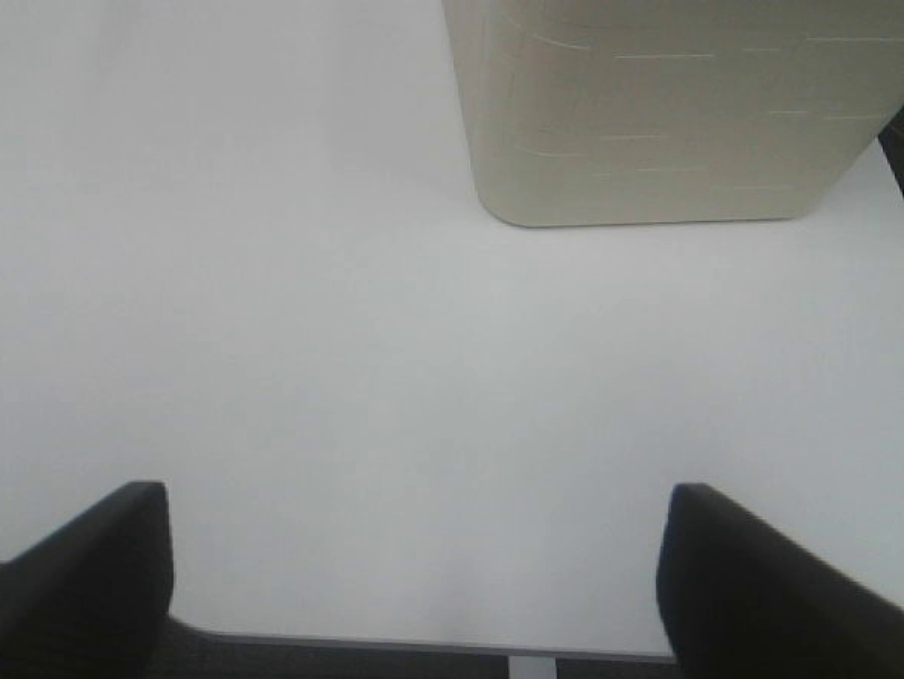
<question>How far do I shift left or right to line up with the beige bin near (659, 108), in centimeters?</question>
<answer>The TCP must translate sideways to align with the beige bin near (659, 108), by 12.1 cm right.</answer>
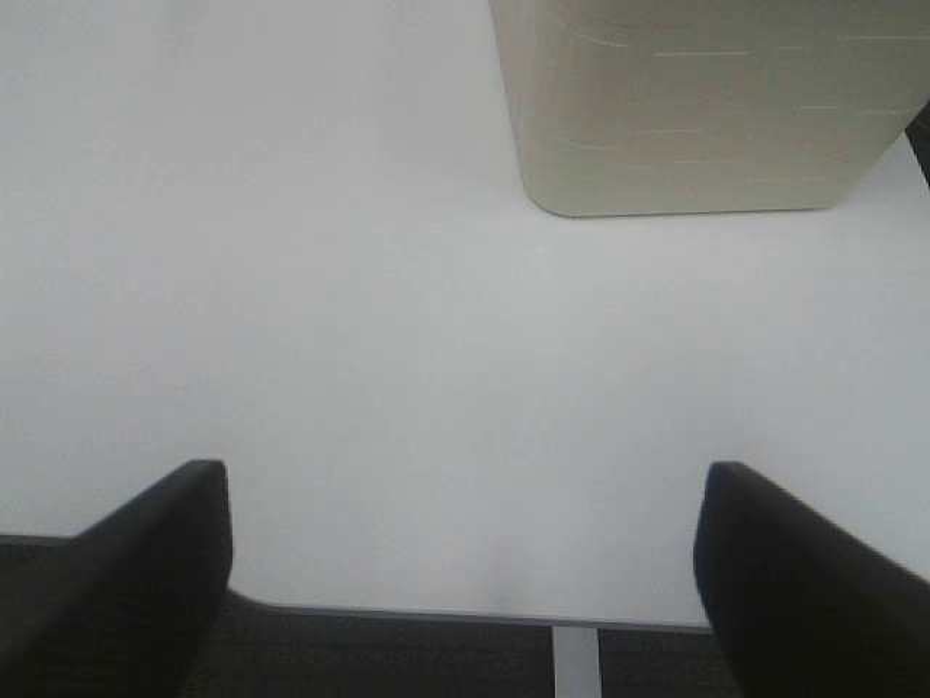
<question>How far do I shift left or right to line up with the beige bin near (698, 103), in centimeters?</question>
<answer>The TCP must translate sideways to align with the beige bin near (698, 103), by 12.2 cm right.</answer>
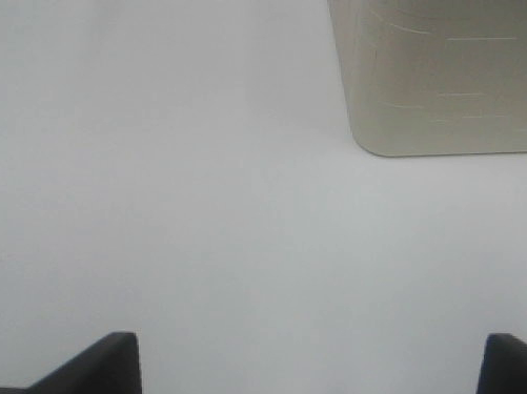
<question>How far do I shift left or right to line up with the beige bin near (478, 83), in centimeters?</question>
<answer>The TCP must translate sideways to align with the beige bin near (478, 83), by 12.4 cm right.</answer>
